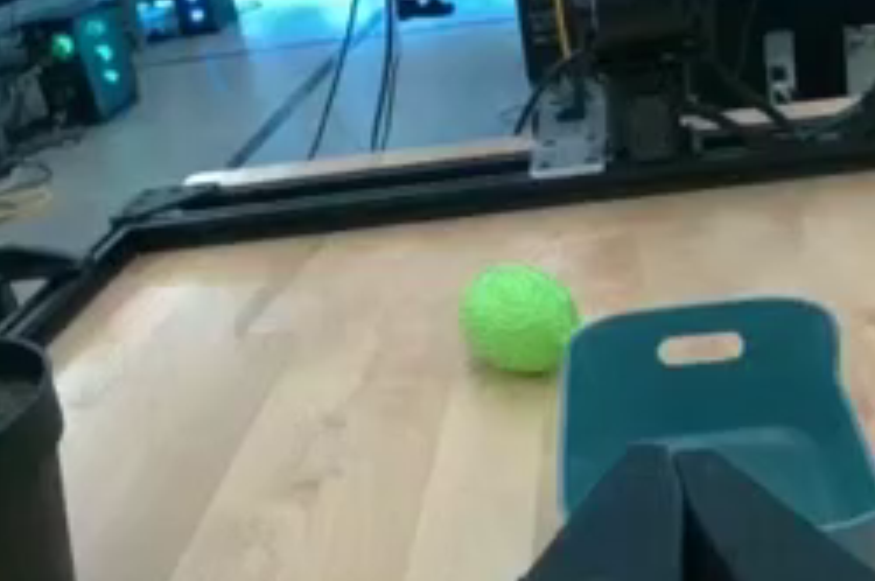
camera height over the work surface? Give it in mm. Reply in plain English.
The lens's height over the work surface is 260 mm.
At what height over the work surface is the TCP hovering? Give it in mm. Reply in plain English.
The fingertips are 194 mm off the work surface.
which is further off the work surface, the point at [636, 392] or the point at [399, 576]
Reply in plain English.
Of the point at [636, 392] and the point at [399, 576], the point at [636, 392] is higher.
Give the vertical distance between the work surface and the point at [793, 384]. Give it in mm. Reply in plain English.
Relative to the work surface, the height of the point at [793, 384] is 38 mm.
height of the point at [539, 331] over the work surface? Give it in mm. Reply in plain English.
The point at [539, 331] is 27 mm above the work surface.
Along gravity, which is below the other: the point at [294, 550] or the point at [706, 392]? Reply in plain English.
Of the point at [294, 550] and the point at [706, 392], the point at [294, 550] is lower.
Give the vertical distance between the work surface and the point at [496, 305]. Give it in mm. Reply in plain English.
The point at [496, 305] is 40 mm above the work surface.
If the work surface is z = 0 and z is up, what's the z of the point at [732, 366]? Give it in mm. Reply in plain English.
Relative to the work surface, the height of the point at [732, 366] is 43 mm.
